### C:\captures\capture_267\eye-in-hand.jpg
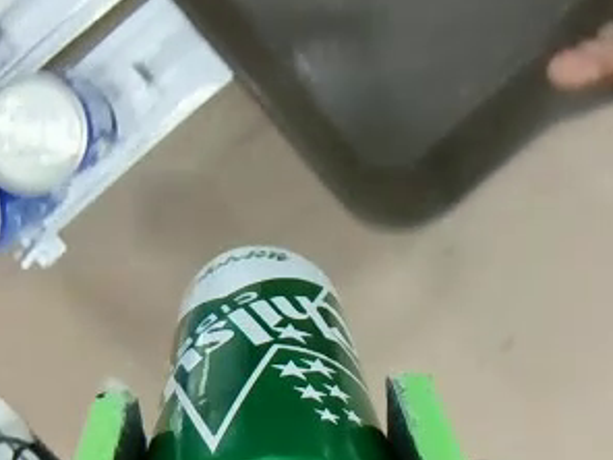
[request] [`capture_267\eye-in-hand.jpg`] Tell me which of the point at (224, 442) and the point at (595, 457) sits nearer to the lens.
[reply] The point at (224, 442), I think.
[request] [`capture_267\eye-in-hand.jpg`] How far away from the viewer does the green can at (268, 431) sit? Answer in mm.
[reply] It's roughly 114 mm from the lens.
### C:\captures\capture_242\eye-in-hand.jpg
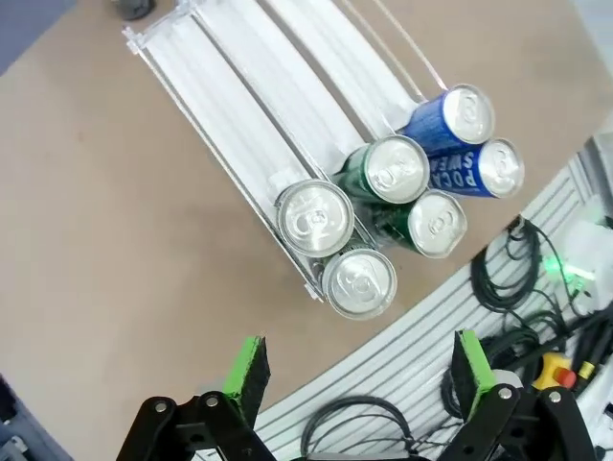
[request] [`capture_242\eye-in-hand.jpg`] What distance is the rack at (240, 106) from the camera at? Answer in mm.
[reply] Approximately 354 mm.
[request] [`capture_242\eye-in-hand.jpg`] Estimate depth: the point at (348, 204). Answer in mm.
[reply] The point at (348, 204) sits about 240 mm away.
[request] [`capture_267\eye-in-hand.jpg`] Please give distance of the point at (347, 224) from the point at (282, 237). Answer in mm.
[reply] Roughly 41 mm in a straight line.
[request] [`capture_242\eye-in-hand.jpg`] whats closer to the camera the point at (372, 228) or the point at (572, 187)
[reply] Looks like the point at (372, 228).
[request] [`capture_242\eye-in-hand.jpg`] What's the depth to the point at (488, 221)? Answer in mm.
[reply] That's 419 mm.
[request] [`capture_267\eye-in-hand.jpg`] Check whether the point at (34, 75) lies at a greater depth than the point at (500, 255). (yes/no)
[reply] no
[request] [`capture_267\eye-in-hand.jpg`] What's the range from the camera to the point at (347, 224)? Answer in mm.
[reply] Estimated at 474 mm.
